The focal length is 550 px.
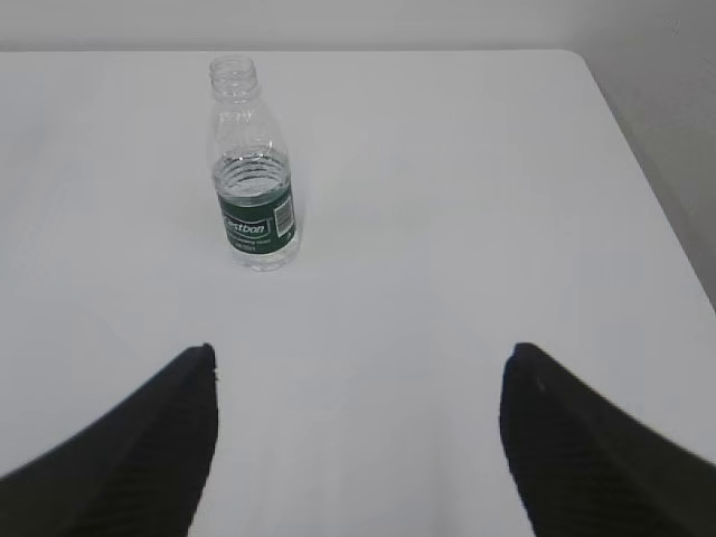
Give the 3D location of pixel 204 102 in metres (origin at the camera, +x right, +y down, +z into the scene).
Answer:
(-0.180, -0.169, 0.634)

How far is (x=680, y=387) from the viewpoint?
393 mm

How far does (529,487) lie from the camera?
0.330ft

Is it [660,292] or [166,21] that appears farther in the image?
[166,21]

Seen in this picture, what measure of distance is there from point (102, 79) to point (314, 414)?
50.9 cm

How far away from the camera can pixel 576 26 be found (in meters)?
0.722

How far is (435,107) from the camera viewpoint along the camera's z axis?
62.9 cm

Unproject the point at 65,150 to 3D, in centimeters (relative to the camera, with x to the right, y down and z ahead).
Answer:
(-30.5, -10.2, 57.3)

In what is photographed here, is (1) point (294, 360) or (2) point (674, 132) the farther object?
(2) point (674, 132)

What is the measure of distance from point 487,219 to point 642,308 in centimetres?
14.7

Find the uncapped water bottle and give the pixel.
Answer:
(254, 180)

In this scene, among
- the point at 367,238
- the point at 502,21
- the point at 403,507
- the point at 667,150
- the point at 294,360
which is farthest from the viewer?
the point at 667,150

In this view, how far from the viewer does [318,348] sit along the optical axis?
1.358 ft

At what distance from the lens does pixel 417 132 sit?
0.598 metres

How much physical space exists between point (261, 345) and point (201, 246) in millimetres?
119

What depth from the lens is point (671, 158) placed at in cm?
88.4

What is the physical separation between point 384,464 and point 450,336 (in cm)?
11.1

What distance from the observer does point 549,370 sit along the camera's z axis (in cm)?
10.1
